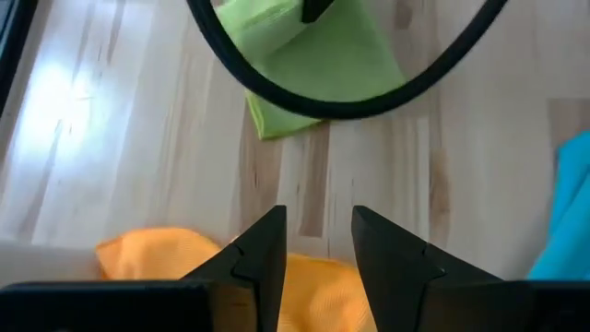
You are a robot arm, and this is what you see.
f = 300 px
[request] The orange cloth @ (159, 253) — left of the gripper or not? True or false?
[reply] true
[request] Is the green towel @ (326, 58) further left than the gripper is? True or false?
[reply] false
[request] How far must you still advance to be level with the orange cloth @ (159, 253)?
[reply] 0.123 m
